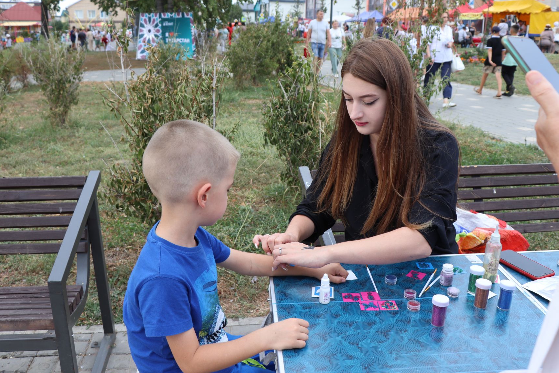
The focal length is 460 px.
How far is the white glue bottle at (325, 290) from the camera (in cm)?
155.9
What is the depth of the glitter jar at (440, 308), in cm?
141.6
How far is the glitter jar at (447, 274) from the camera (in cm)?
167.0
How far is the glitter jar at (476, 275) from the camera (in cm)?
161.9
